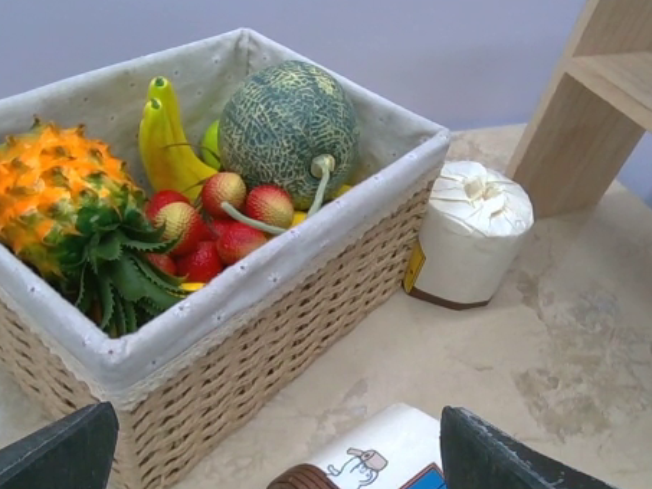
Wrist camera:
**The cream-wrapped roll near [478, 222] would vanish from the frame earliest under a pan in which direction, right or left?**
Left.

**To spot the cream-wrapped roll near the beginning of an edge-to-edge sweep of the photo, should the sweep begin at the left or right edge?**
Right.

